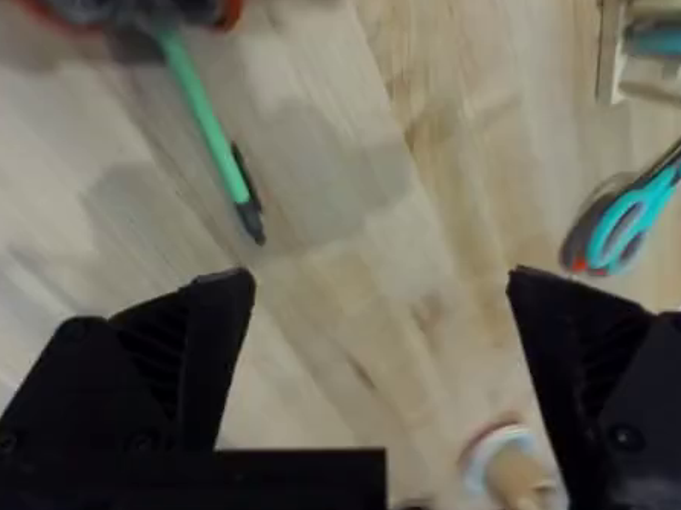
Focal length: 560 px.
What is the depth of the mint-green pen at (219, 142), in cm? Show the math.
Real size ~ 13.1 cm
Endpoints: (167, 29), (265, 241)
Apparent size = sqrt((265 - 167)**2 + (241 - 29)**2) = 234 px
Distance = focal length * real size / apparent size = 560 * 13.1 / 234 = 31.4 cm
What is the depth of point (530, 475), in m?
0.560
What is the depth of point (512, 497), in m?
0.557
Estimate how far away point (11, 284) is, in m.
0.301
